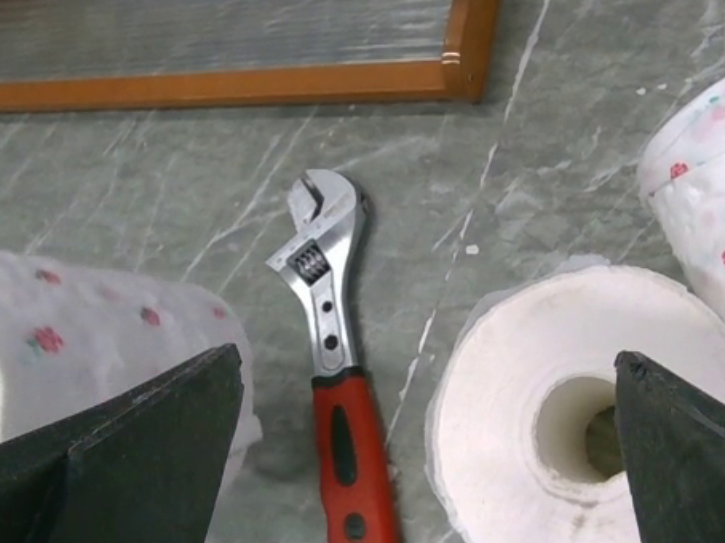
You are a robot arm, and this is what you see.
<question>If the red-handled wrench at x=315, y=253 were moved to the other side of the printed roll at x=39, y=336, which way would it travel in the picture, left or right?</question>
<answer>Left</answer>
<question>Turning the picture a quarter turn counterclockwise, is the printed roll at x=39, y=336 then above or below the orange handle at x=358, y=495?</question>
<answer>Below</answer>
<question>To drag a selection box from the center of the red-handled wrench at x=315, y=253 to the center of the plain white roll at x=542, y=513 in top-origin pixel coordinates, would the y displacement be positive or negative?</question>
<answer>Positive</answer>
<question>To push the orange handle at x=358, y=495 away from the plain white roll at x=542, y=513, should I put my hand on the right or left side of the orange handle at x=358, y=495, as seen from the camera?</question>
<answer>Right</answer>
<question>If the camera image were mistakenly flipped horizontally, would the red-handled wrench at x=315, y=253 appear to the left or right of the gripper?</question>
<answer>Right</answer>
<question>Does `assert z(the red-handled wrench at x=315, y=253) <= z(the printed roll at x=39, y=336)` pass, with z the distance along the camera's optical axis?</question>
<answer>No</answer>
